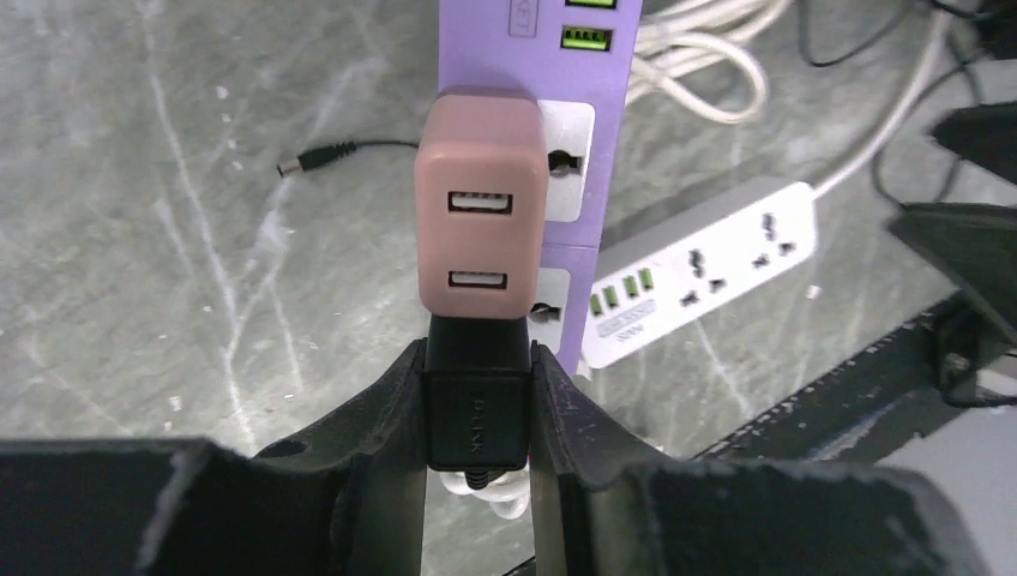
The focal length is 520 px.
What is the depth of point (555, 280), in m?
0.157
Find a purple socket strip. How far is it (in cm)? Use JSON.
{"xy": [499, 35], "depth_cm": 12.3}
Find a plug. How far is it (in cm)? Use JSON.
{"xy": [481, 171], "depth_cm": 10.4}
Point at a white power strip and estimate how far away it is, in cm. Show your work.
Location: (735, 240)
Edge pixels: (669, 219), (716, 308)
Apparent size = √((716 - 669)² + (308 - 219)²) = 101 px
True size ≈ 5.6 cm
Depth = focal length · true size / apparent size = 520 · 5.6 / 101 = 28.8 cm
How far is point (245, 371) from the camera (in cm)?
25.0
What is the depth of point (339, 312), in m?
0.256
